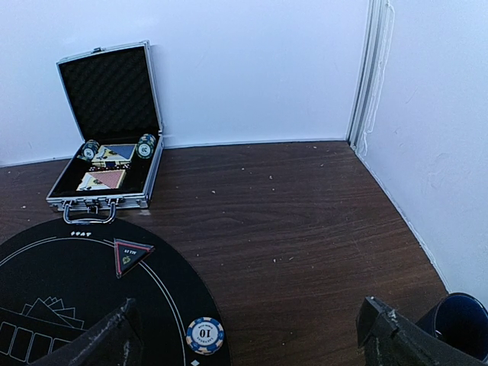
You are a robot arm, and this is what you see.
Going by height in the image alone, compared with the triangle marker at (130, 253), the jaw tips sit lower.
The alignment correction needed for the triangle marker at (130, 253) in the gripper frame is 6.7 inches left and 5.6 inches down.
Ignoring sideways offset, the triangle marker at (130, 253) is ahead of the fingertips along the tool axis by 7.9 inches.
